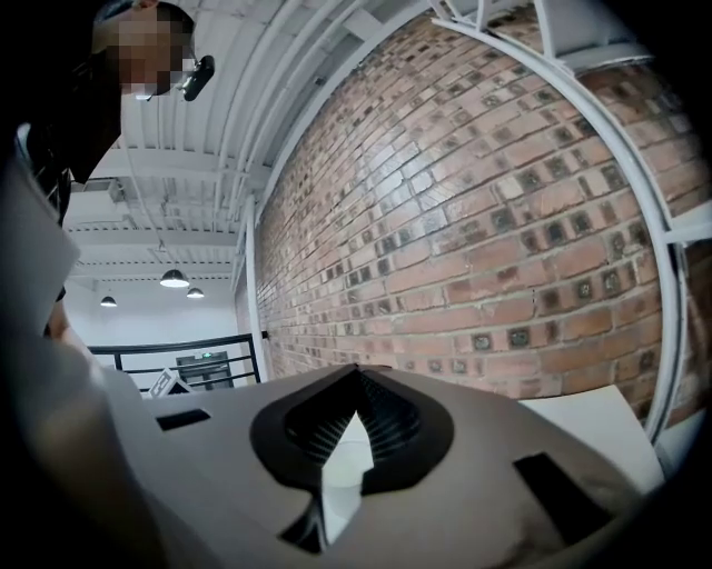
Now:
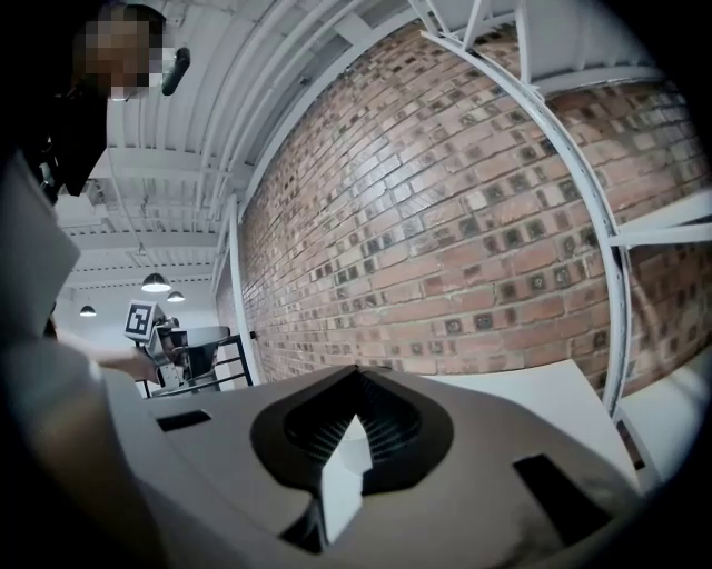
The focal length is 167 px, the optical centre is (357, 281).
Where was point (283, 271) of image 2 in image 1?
[295, 271]
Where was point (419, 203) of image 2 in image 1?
[442, 193]
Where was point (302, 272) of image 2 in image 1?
[313, 273]
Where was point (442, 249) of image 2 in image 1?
[470, 247]
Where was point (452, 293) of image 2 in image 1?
[482, 302]
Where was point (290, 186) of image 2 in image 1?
[305, 183]
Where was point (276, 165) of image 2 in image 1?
[292, 164]
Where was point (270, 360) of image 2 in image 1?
[280, 361]
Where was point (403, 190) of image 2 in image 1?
[422, 179]
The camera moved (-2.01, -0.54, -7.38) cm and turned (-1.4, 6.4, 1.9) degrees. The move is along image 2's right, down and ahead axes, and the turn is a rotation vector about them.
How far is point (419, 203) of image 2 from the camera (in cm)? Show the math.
In image 1: (442, 193)
Lens distortion: too large to triangulate
Depth ≈ 46.1 cm
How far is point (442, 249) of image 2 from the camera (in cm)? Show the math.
In image 1: (470, 247)
Lens distortion: too large to triangulate
Depth ≈ 43.2 cm
